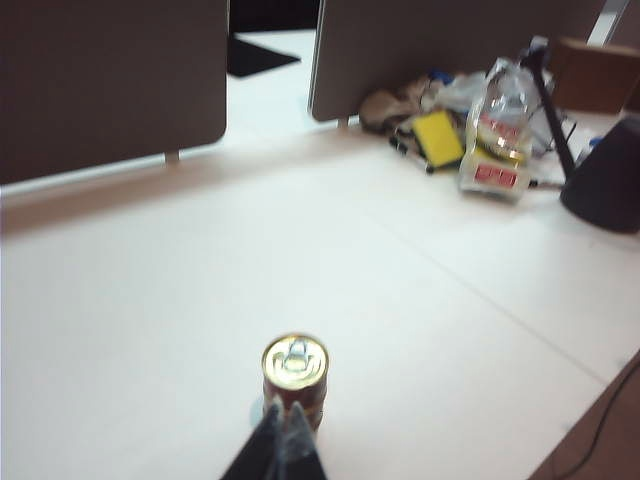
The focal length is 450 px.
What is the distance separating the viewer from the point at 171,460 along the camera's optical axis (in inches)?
15.44

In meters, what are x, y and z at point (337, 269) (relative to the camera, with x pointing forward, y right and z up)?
(0.623, 0.012, -0.039)

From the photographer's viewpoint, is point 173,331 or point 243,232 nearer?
point 173,331

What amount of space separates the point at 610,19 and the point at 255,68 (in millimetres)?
1372

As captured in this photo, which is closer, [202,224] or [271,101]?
[202,224]

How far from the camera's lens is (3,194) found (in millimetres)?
659

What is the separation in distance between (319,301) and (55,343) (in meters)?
0.289

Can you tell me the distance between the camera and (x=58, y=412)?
16.23 inches

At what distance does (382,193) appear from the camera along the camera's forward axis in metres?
0.809

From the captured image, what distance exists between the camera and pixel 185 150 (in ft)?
2.738

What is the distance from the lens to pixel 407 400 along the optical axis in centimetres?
47.1

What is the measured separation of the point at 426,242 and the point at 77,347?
483mm

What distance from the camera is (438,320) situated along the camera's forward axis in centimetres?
57.1

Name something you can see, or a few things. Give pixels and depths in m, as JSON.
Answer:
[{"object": "plastic bottle", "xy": [497, 129], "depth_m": 0.857}, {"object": "gold pull-tab lid", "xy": [296, 359], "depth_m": 0.366}]

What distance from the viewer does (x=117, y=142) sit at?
27.73 inches

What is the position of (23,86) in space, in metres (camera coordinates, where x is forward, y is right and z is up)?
(0.577, -0.387, 0.197)

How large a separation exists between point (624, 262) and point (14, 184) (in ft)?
3.048
